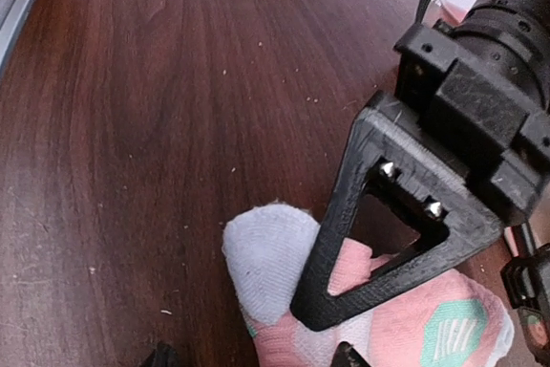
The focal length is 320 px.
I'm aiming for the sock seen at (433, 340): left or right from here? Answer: Confirmed: right.
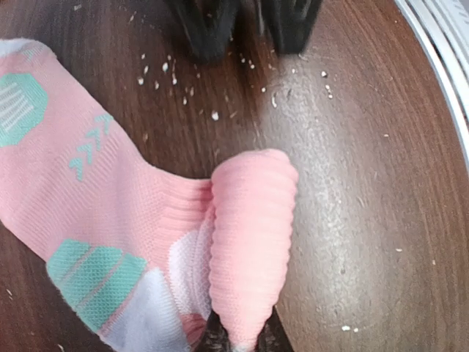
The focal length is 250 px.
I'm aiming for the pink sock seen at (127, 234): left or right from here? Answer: Confirmed: left.
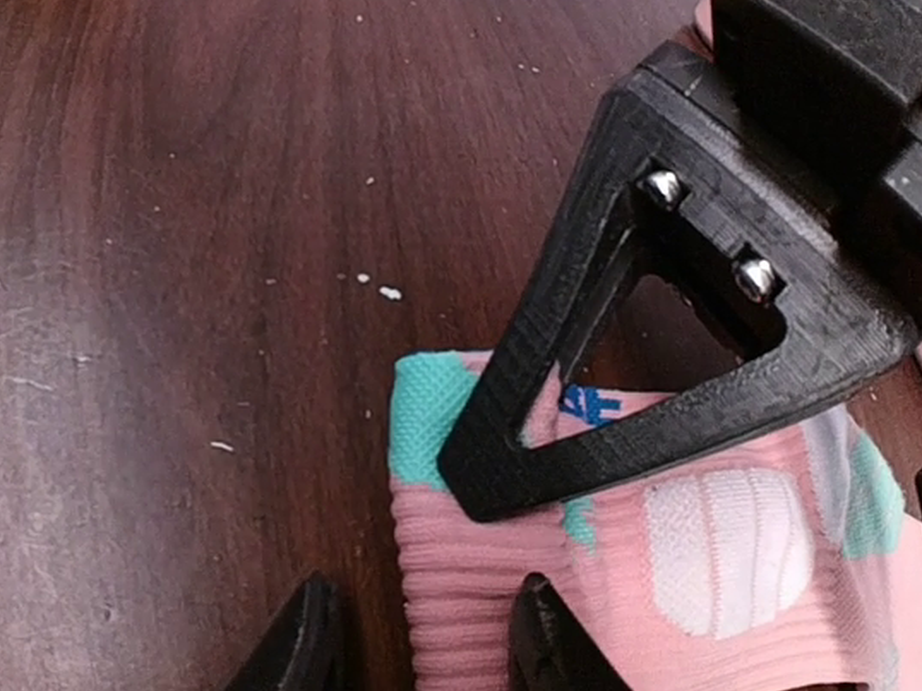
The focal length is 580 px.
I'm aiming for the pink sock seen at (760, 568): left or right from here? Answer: Confirmed: right.
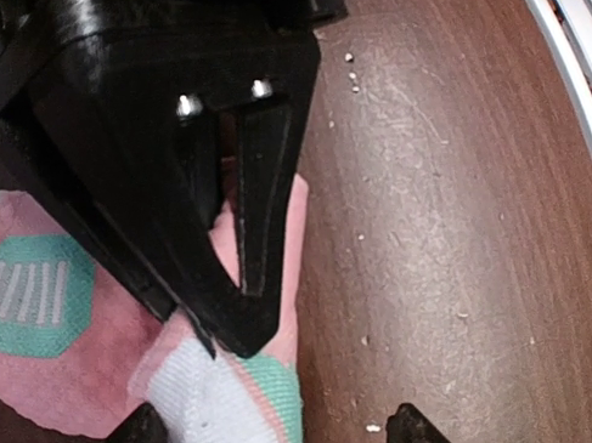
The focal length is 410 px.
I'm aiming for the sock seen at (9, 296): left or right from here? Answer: Confirmed: left.
